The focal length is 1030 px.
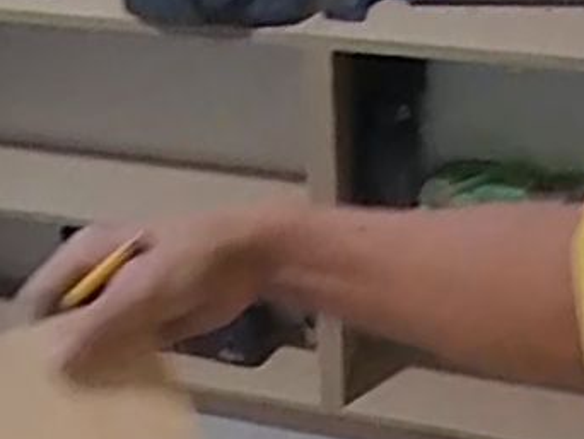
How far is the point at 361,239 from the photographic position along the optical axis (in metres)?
0.538

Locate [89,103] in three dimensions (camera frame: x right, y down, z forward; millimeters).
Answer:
(-286, -164, 1461)

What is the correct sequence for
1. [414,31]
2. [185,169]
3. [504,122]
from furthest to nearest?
[185,169]
[504,122]
[414,31]

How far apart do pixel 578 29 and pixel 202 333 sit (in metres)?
0.844

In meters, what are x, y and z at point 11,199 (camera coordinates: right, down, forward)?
(-0.425, -0.031, 1.555)

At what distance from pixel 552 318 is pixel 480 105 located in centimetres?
86.8

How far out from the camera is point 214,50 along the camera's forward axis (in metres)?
1.243

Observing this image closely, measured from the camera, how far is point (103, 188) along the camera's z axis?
5.178ft

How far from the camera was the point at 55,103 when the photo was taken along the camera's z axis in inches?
58.33

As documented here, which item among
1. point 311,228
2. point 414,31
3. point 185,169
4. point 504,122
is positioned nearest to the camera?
point 311,228

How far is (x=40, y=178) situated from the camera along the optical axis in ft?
5.122

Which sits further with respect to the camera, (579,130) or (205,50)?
(579,130)

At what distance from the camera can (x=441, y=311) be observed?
21.49 inches

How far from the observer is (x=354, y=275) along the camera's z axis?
1.773ft

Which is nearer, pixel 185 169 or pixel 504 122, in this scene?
pixel 504 122

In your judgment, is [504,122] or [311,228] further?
[504,122]

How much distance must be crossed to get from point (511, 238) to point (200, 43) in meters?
0.764

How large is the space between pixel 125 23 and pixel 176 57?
0.244 ft

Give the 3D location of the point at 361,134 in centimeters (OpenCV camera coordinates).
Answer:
(8.8, -10.9, 133.1)

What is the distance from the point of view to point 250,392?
549 millimetres

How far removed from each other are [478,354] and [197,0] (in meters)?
0.729

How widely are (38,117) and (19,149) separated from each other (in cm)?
8.5

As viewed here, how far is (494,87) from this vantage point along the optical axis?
137.4cm
